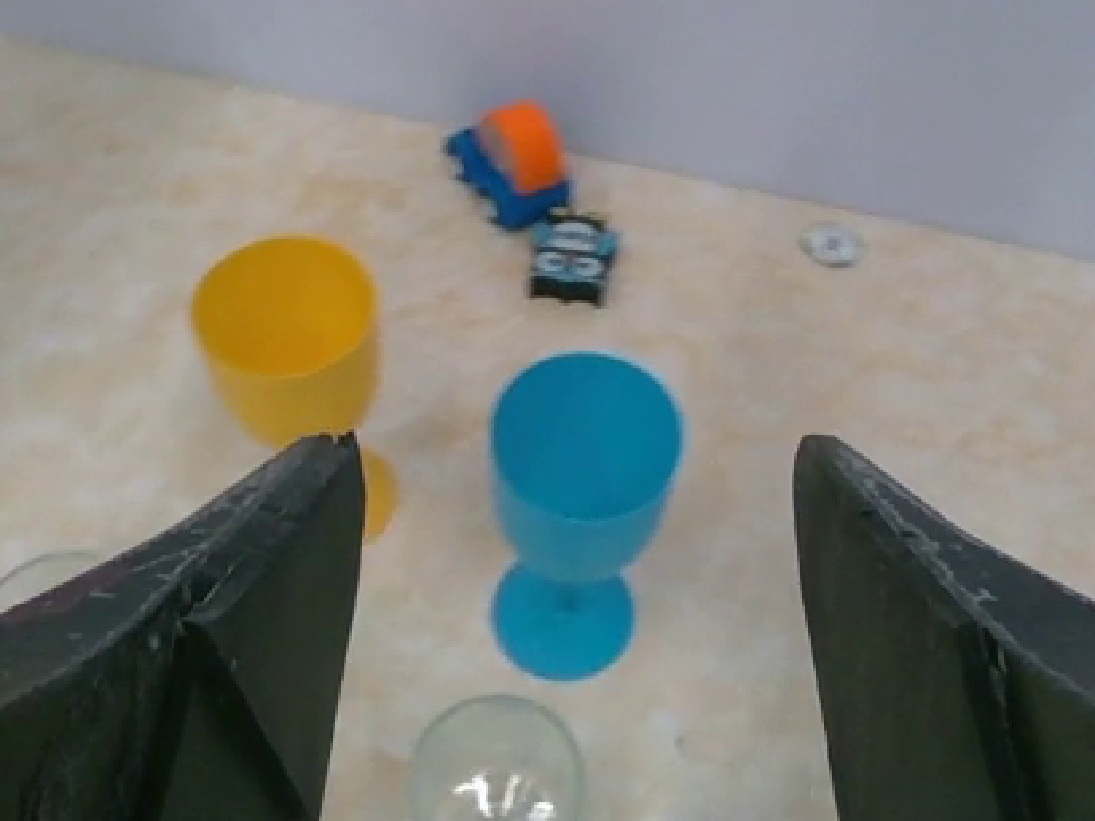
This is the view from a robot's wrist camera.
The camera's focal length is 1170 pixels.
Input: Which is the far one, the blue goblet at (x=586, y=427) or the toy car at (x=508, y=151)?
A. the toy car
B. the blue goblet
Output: A
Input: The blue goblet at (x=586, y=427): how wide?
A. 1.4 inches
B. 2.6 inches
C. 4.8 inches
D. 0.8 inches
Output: B
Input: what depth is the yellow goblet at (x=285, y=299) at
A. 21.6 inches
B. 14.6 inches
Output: A
